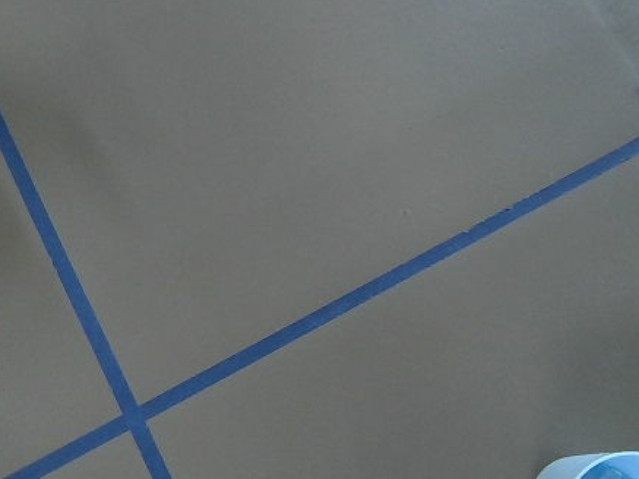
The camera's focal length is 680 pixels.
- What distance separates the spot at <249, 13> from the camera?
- about 46.8 cm
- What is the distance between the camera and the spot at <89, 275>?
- about 42.8 cm
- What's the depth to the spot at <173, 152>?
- about 44.6 cm
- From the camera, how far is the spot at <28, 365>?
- about 41.6 cm
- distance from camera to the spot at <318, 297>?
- about 42.4 cm
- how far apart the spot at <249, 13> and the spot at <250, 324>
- about 21.3 cm
